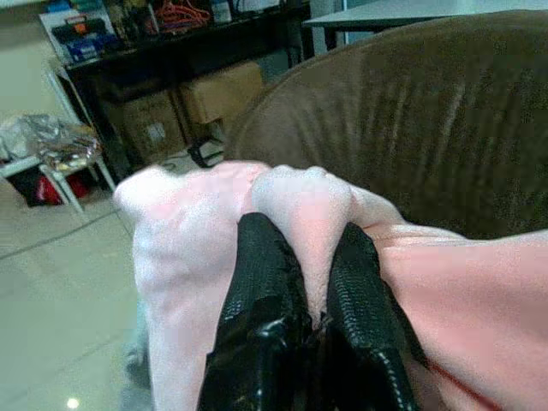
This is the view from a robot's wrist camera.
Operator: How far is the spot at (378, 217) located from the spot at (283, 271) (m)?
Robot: They're about 0.050 meters apart.
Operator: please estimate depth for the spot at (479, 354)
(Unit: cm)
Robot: 7.3 centimeters or so.
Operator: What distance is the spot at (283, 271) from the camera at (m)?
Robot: I'd say 0.065 meters.
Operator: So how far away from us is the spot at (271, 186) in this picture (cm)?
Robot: Roughly 9.0 centimeters.
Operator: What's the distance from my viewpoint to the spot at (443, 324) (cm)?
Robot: Somewhere near 7.8 centimeters.
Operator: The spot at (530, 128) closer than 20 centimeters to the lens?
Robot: Nope.
